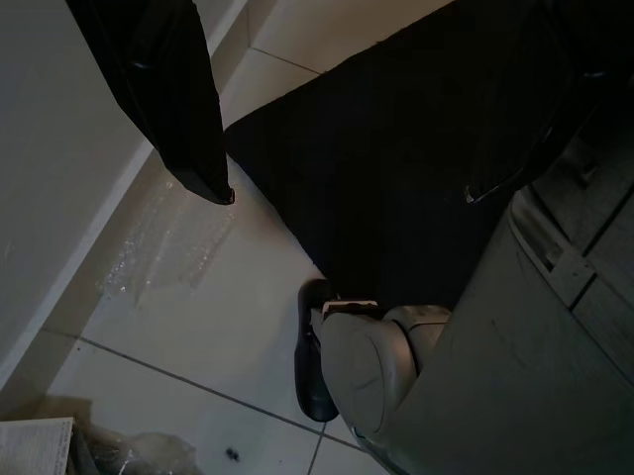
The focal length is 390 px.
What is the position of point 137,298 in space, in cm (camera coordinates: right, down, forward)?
(-26.3, 7.5, 56.7)

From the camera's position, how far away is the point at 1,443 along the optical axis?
44.6 centimetres

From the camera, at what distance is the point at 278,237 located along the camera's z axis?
2.062ft

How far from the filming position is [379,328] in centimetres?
24.9

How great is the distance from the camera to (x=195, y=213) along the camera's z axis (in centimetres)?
61.2

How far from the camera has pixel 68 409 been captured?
52.1 centimetres

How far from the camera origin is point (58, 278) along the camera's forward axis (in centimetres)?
49.1

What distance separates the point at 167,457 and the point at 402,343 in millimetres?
439

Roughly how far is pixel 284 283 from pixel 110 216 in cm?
26.7

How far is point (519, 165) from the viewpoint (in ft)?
0.282

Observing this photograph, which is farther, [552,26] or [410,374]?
[410,374]

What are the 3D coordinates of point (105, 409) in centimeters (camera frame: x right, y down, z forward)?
(-28.7, 22.0, 52.5)

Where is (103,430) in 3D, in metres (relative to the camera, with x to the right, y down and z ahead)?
(-0.286, 0.246, 0.518)

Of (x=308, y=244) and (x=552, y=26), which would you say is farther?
(x=308, y=244)

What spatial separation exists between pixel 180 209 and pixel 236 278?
14.0 centimetres

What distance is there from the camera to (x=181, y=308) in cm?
57.4

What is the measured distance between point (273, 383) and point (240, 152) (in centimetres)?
37.3

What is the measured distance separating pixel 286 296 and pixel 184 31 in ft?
1.786

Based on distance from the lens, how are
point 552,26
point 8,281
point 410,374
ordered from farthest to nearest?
point 8,281, point 410,374, point 552,26

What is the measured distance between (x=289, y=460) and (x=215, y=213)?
0.380 metres

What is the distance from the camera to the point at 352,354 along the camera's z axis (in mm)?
286

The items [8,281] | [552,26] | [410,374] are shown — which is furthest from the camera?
[8,281]

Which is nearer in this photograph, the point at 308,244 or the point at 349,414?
the point at 349,414
